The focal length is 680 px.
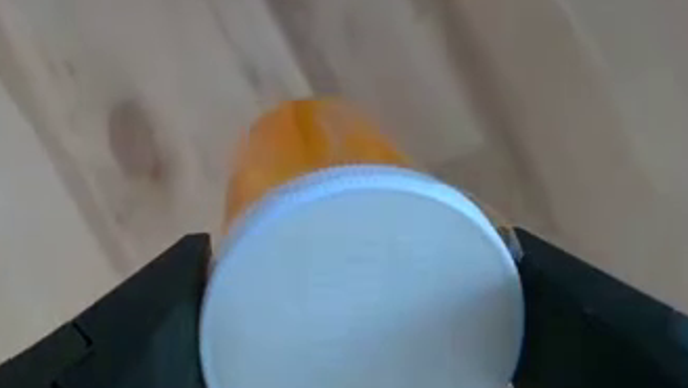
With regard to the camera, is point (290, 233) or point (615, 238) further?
point (615, 238)

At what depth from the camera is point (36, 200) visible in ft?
0.79

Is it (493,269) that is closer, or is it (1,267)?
(493,269)

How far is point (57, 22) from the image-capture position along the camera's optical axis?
0.23m

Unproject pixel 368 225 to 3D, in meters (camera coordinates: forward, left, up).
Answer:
(0.087, -0.003, -0.004)

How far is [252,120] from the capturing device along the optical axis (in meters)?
0.24

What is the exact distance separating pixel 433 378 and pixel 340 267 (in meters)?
0.02

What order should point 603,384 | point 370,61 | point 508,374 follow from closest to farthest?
point 603,384 → point 508,374 → point 370,61

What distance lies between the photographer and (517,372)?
96mm

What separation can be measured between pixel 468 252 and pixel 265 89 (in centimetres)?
15.7

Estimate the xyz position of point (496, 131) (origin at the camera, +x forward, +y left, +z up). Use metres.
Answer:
(0.236, -0.052, 0.022)

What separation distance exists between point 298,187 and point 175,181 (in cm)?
16.1

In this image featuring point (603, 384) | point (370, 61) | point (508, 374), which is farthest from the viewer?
point (370, 61)

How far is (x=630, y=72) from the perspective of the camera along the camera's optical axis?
0.23 metres

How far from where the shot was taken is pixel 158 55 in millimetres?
233

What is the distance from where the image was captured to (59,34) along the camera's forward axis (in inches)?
9.17

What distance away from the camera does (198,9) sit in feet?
0.76

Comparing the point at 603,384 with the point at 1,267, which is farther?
the point at 1,267

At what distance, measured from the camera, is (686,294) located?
0.24 meters

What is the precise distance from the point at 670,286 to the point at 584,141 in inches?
2.28

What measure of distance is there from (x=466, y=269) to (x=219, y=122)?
0.16m

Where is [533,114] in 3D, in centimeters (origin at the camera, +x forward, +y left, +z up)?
(23.5, -6.4, 2.7)
